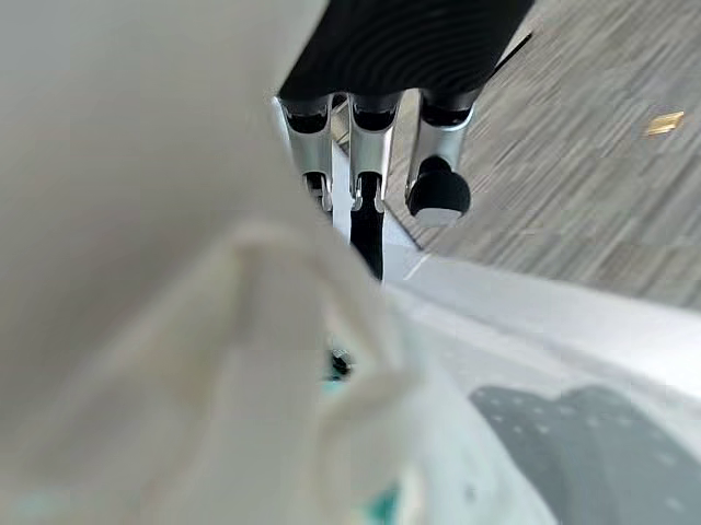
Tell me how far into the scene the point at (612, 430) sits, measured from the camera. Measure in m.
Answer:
0.20
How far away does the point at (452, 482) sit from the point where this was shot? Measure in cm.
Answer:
13
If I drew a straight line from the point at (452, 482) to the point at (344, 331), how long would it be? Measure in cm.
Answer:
7
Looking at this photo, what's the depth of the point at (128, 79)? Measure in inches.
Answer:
4
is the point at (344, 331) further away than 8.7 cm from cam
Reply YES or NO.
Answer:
YES
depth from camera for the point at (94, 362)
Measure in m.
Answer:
0.10
